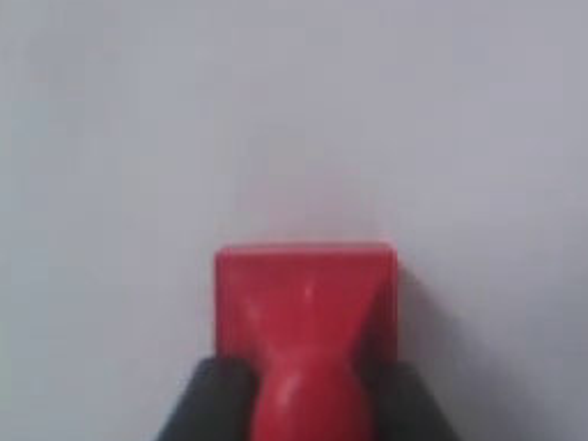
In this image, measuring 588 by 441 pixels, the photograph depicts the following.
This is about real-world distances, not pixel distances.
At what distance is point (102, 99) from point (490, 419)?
0.213 feet

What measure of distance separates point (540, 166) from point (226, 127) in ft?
0.14

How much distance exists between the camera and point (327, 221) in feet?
0.48

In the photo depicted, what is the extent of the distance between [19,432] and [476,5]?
81 mm

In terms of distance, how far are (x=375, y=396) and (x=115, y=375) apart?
1.95 inches

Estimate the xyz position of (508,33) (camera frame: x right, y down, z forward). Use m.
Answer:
(0.028, -0.024, 0.146)

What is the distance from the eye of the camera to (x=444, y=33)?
0.15 m

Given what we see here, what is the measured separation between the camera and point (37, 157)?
14.6 centimetres

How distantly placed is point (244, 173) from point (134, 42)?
0.02 metres

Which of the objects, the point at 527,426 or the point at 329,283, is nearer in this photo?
the point at 329,283

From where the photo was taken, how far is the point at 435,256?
5.78 inches

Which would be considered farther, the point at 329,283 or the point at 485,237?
the point at 485,237

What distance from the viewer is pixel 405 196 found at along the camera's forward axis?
0.480 ft

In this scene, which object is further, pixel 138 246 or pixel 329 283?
pixel 138 246

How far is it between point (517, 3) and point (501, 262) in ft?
0.11

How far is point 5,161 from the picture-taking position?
146 millimetres

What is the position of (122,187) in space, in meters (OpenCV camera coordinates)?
(-0.022, -0.004, 0.146)

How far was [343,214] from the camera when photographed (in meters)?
0.15

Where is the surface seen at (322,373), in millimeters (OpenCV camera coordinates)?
(3, 14, 102)

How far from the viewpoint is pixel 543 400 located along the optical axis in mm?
148

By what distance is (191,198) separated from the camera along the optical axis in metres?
0.15
